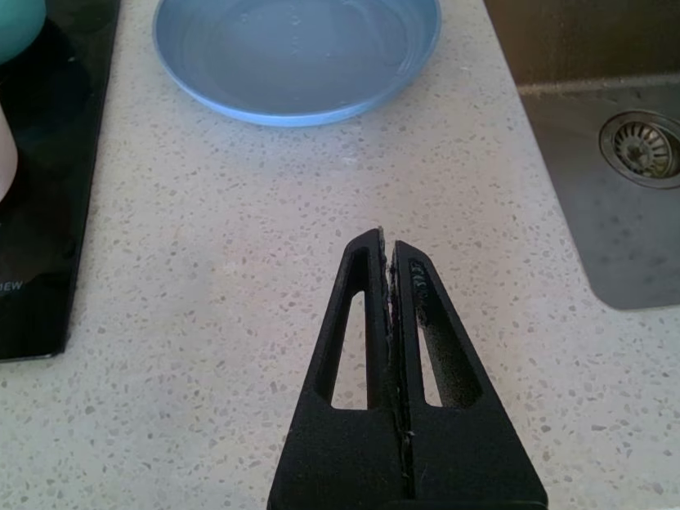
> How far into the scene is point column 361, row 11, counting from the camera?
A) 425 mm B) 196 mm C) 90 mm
A)
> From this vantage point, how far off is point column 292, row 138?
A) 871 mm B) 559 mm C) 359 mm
C)
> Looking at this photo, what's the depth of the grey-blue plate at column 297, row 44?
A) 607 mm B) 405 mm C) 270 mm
B)
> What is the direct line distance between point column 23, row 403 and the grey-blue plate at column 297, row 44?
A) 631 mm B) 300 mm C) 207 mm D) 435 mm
B)
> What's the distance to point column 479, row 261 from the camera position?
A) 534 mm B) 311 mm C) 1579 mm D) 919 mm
B)
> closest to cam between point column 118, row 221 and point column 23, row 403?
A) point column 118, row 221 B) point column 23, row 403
B)
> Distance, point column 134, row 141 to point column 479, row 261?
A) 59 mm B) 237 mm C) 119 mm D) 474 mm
B)
